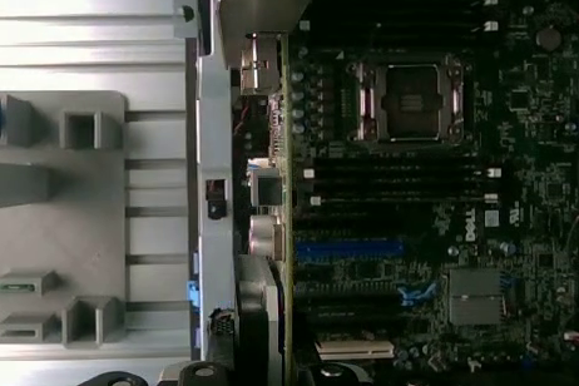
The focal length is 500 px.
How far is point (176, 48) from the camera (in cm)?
40.9
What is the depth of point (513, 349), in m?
0.41
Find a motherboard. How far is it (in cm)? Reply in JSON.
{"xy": [422, 123], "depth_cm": 39.5}
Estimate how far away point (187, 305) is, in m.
0.41
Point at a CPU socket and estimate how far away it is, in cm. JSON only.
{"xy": [411, 93], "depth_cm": 39.4}
